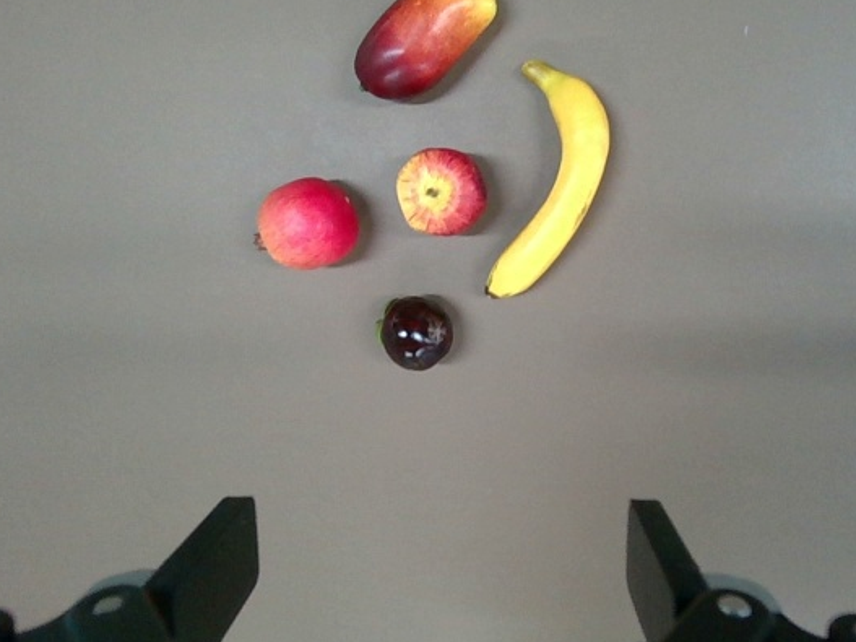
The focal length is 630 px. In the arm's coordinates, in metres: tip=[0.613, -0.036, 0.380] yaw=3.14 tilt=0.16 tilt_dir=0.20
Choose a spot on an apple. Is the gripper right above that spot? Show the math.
Apple: at (440, 189)
Going straight down, the gripper lands at: (539, 311)
Offset right in the picture: about -0.069 m
Offset up in the picture: about 0.103 m
Picture right, in the arm's axes = (cos(yaw), sin(yaw)) = (cos(3.14), sin(3.14)) = (-1.000, 0.002)
Picture up, in the arm's axes = (-sin(yaw), cos(yaw)) = (-0.002, -1.000)
Move = offset right * picture right + offset up * picture up = -0.069 * (-1.000, 0.002) + 0.103 * (-0.002, -1.000) = (0.069, -0.103) m
New position = tip + move = (0.613, -0.036) + (0.069, -0.103) = (0.682, -0.139) m
Length of the move = sqrt(0.069^2 + (-0.103)^2) = 0.124 m
Lined up (within 0.02 m)? 0.124 >= 0.02, so no
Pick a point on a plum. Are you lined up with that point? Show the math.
Plum: at (419, 334)
Going straight down, the gripper lands at: (539, 311)
Offset right in the picture: about -0.094 m
Offset up in the picture: about -0.012 m
Picture right, in the arm's axes = (cos(yaw), sin(yaw)) = (cos(3.14), sin(3.14)) = (-1.000, 0.002)
Picture up, in the arm's axes = (-sin(yaw), cos(yaw)) = (-0.002, -1.000)
Move = offset right * picture right + offset up * picture up = -0.094 * (-1.000, 0.002) + (-0.012) * (-0.002, -1.000) = (0.094, 0.012) m
New position = tip + move = (0.613, -0.036) + (0.094, 0.012) = (0.707, -0.024) m
Length of the move = sqrt(0.094^2 + 0.012^2) = 0.095 m
Lined up (within 0.02 m)? 0.095 >= 0.02, so no
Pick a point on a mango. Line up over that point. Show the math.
Mango: at (426, 33)
Going straight down, the gripper lands at: (539, 311)
Offset right in the picture: about -0.078 m
Offset up in the picture: about 0.218 m
Picture right, in the arm's axes = (cos(yaw), sin(yaw)) = (cos(3.14), sin(3.14)) = (-1.000, 0.002)
Picture up, in the arm's axes = (-sin(yaw), cos(yaw)) = (-0.002, -1.000)
Move = offset right * picture right + offset up * picture up = -0.078 * (-1.000, 0.002) + 0.218 * (-0.002, -1.000) = (0.078, -0.218) m
New position = tip + move = (0.613, -0.036) + (0.078, -0.218) = (0.691, -0.254) m
Length of the move = sqrt(0.078^2 + (-0.218)^2) = 0.232 m
Already lined up (within 0.02 m)? 0.232 >= 0.02, so no
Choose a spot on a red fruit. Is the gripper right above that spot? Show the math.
Red fruit: at (307, 221)
Going straight down, the gripper lands at: (539, 311)
Offset right in the picture: about -0.176 m
Offset up in the picture: about 0.080 m
Picture right, in the arm's axes = (cos(yaw), sin(yaw)) = (cos(3.14), sin(3.14)) = (-1.000, 0.002)
Picture up, in the arm's axes = (-sin(yaw), cos(yaw)) = (-0.002, -1.000)
Move = offset right * picture right + offset up * picture up = -0.176 * (-1.000, 0.002) + 0.080 * (-0.002, -1.000) = (0.176, -0.080) m
New position = tip + move = (0.613, -0.036) + (0.176, -0.080) = (0.789, -0.116) m
Length of the move = sqrt(0.176^2 + (-0.080)^2) = 0.193 m
Lined up (within 0.02 m)? 0.193 >= 0.02, so no
